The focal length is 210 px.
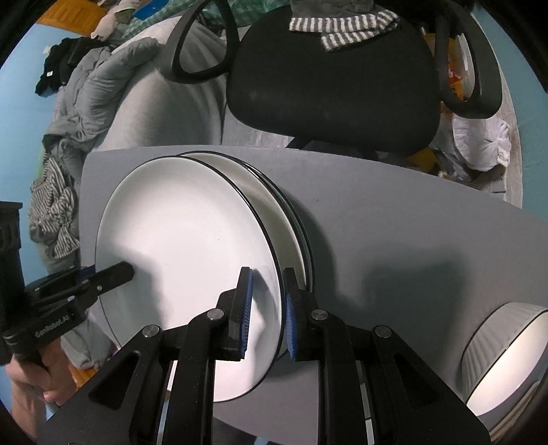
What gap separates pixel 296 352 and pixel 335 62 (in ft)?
1.492

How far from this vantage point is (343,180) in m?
0.134

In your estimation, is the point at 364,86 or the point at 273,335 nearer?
the point at 273,335

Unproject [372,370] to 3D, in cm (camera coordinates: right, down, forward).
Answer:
(3.6, 5.0, 5.2)

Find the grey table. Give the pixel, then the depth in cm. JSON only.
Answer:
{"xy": [394, 239], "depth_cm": 12.4}

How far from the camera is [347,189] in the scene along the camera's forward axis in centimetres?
13.4

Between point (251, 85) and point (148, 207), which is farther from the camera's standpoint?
point (251, 85)

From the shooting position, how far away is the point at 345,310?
0.458 feet

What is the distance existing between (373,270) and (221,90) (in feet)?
3.342

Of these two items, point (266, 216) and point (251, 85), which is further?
point (251, 85)

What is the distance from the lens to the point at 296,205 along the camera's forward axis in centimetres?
14.8

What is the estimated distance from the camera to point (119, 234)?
5.82 inches

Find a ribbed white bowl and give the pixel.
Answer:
(503, 352)

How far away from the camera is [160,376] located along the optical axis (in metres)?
0.050

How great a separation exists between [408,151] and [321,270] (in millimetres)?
333

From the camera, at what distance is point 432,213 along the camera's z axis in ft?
0.366

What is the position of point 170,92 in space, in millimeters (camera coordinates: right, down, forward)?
(-362, -492, 633)

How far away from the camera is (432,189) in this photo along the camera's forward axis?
0.110 metres

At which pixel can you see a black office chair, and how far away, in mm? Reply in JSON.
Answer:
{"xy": [329, 82], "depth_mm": 323}

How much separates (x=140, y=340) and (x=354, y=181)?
14.6cm
